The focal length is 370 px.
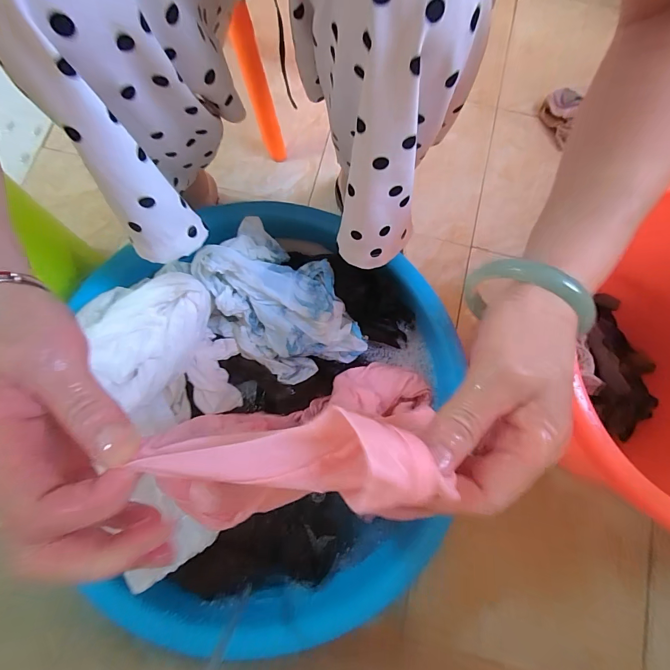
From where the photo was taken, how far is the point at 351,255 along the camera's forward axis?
1.212ft

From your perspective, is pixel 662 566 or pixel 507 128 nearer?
pixel 662 566

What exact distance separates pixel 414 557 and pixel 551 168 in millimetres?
683

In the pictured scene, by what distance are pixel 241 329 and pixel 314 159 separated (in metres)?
0.407

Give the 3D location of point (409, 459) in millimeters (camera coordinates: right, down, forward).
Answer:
(27, 45, 133)

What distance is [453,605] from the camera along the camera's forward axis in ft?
1.803

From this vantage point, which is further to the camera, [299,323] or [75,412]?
[299,323]

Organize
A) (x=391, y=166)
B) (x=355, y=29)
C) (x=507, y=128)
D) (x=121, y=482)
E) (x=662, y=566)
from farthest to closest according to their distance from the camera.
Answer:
1. (x=507, y=128)
2. (x=662, y=566)
3. (x=391, y=166)
4. (x=355, y=29)
5. (x=121, y=482)

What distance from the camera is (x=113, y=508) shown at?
14.6cm

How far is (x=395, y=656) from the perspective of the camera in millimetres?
480

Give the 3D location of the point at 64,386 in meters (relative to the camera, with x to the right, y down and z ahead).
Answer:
(-0.113, 0.022, 0.153)

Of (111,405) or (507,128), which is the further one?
(507,128)

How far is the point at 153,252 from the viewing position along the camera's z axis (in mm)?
327

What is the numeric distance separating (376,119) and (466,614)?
2.148ft

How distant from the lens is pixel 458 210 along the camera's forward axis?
668 mm

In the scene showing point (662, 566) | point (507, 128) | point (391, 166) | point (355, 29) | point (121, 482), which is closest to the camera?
point (121, 482)

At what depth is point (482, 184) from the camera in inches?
26.53

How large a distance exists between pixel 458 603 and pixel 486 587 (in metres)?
0.054

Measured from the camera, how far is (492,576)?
1.900ft

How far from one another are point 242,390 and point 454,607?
45.8 centimetres

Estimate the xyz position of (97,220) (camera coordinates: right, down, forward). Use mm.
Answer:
(-434, -210, 671)

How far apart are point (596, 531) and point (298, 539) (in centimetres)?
47.8

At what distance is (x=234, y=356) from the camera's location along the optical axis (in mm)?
440
